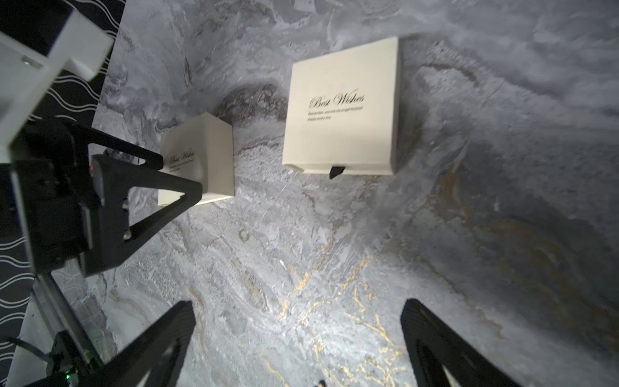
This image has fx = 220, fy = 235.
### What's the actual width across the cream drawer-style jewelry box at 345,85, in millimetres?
I'd put it at 81 mm.

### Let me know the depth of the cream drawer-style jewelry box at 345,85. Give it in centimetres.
That's 15.4 cm.

